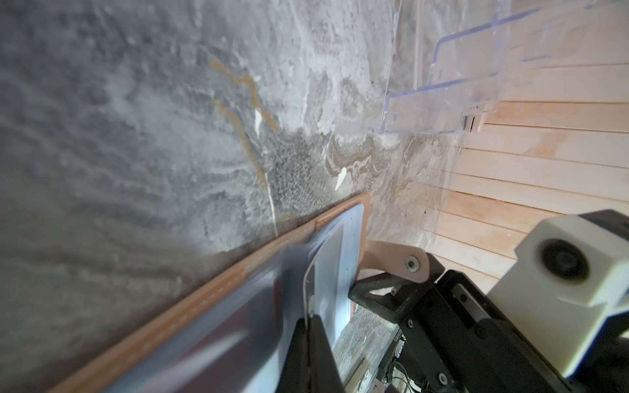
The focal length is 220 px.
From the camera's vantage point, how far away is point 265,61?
6.7cm

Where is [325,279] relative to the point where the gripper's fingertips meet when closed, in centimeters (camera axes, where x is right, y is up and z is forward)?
(0.9, 1.1, 2.4)

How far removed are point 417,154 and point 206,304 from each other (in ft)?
0.75

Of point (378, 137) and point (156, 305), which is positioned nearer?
point (156, 305)

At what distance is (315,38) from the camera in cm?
8.1

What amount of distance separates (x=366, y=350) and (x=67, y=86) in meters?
0.33

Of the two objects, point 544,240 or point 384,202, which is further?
point 384,202

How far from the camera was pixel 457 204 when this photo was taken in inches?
26.11

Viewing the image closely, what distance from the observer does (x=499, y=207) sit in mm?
606

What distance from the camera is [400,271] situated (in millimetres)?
151

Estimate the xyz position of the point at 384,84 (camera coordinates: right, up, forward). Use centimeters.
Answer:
(4.5, 6.6, 13.2)

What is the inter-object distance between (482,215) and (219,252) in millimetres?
769

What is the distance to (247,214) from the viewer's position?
0.252ft

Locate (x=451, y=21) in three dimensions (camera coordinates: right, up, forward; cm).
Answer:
(13.1, 15.5, 20.2)

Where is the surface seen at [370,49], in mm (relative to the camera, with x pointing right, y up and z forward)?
(31, 71, 111)

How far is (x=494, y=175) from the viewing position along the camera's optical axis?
1.978 ft

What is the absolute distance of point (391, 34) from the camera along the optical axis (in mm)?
123

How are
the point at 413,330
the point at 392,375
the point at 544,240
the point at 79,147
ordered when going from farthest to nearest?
the point at 392,375, the point at 413,330, the point at 544,240, the point at 79,147

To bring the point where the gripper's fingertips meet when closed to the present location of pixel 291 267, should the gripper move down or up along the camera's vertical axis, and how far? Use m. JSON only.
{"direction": "up", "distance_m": 0.023}

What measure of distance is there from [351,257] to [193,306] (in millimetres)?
102

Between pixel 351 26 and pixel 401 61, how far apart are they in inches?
2.56

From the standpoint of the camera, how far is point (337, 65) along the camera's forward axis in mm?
94

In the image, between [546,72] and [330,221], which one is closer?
[330,221]

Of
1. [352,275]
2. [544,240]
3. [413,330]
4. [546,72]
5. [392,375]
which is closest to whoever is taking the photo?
[544,240]

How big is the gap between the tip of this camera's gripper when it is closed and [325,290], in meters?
0.03

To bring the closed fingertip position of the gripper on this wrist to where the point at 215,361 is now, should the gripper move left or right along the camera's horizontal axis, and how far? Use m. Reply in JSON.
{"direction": "left", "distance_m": 0.031}
